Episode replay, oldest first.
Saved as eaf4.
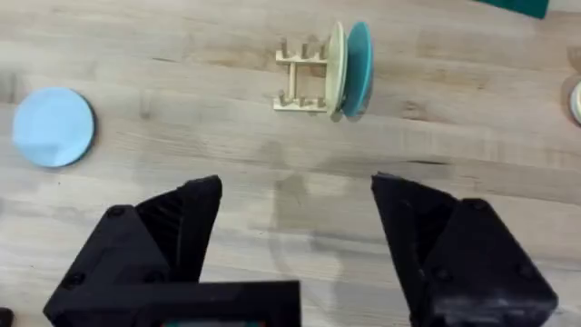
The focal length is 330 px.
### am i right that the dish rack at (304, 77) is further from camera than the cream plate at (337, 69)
Yes

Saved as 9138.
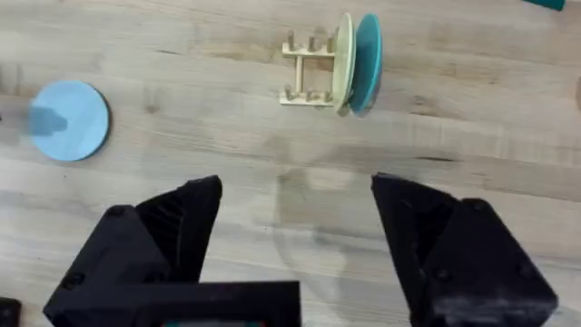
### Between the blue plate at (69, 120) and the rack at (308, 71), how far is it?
346 millimetres

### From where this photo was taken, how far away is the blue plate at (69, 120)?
471 millimetres

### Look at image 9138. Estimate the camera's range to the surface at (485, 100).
456 millimetres

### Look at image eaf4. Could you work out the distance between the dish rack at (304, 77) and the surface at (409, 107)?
155 millimetres

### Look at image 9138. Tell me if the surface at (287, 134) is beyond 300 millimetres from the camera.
Yes

